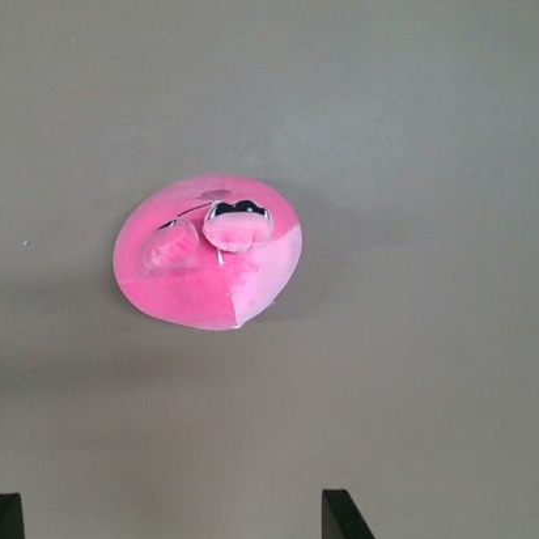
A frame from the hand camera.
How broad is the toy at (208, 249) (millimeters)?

169

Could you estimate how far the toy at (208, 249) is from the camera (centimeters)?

42.3

